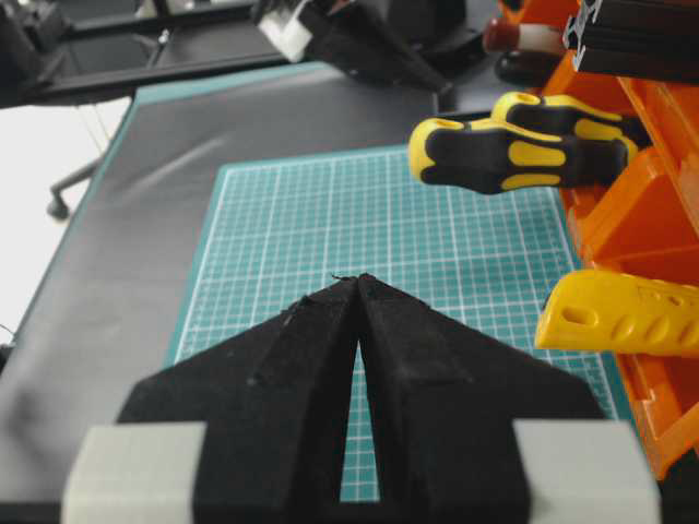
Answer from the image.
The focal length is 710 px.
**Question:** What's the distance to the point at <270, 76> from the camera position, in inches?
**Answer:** 29.6 inches

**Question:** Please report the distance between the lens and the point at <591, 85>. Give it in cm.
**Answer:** 33.5 centimetres

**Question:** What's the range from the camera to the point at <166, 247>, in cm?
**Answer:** 58.0 centimetres

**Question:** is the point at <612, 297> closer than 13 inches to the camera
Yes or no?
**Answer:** yes

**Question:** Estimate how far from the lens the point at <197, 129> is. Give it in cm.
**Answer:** 70.2 centimetres

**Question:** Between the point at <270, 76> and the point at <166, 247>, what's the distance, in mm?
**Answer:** 262 millimetres

